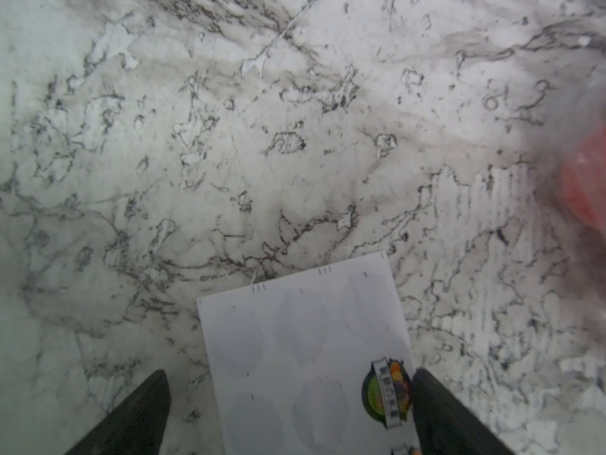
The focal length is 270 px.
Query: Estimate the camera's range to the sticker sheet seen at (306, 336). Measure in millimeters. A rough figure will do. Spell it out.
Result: ninety-three millimetres
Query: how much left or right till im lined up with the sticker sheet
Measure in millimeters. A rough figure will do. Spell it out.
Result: right by seven millimetres
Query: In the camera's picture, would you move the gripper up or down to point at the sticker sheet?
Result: up
